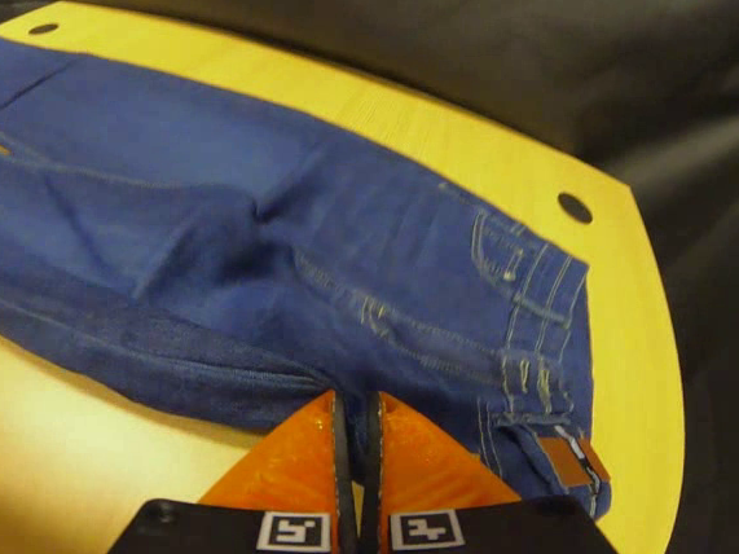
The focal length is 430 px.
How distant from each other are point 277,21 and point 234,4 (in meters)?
0.074

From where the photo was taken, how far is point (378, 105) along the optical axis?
1.701 ft

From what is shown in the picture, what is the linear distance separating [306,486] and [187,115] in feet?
1.307

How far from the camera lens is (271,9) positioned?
48.0 cm

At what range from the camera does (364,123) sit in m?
0.484

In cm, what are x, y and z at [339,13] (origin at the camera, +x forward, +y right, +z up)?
(47.4, -3.4, 40.2)

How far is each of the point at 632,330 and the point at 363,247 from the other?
30.4 centimetres

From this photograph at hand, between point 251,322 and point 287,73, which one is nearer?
point 251,322

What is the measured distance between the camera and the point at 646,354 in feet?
1.233

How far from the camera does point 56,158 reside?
0.938 feet

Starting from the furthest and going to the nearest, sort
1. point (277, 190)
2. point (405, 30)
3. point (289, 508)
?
point (405, 30), point (277, 190), point (289, 508)

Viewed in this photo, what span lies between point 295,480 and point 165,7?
2.380 ft

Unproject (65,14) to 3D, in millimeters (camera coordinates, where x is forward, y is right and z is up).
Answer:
(442, -506, 495)

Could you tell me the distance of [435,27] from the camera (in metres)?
0.470

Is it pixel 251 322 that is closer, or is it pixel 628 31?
pixel 251 322

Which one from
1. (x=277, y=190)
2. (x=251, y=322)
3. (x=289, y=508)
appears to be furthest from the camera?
(x=277, y=190)

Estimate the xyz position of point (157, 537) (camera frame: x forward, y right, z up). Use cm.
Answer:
(6.2, -4.1, -6.1)

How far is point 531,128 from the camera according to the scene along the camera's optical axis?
57.7 centimetres

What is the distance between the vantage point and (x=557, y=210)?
49.2cm

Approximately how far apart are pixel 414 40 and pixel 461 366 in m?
0.475

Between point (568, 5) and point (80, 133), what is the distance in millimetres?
591

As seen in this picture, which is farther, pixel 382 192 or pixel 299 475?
pixel 382 192

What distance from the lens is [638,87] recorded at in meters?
0.467
